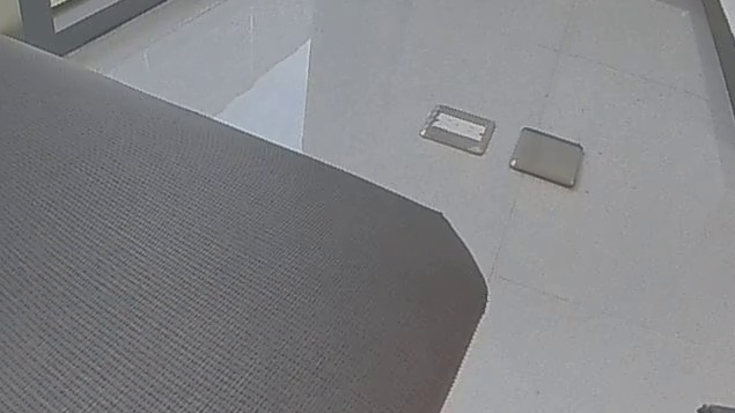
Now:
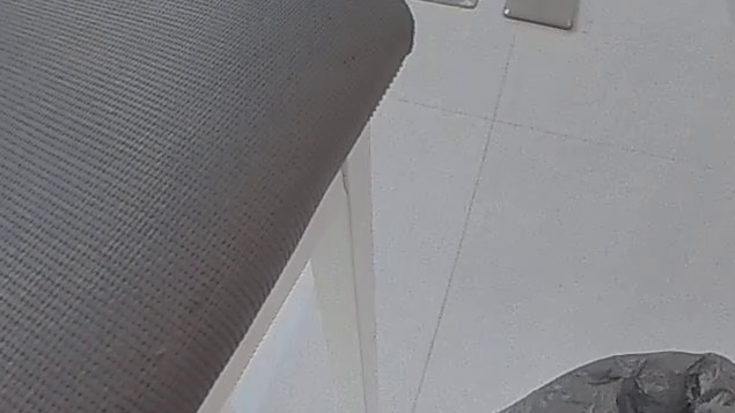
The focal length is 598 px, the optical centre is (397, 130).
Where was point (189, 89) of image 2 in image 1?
[302, 371]
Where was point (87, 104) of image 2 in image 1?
[206, 373]
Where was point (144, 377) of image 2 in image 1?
out of view
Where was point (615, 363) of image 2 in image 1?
out of view
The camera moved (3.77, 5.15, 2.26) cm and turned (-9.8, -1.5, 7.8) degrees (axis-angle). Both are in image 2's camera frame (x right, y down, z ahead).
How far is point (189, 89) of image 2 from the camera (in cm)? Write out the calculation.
Same point in image 1: (302, 371)
Lens distortion: too large to triangulate
Depth by eye ≈ 14.5 cm
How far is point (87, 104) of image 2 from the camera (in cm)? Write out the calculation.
Same point in image 1: (206, 373)
Lens distortion: too large to triangulate
Depth by eye ≈ 13.9 cm
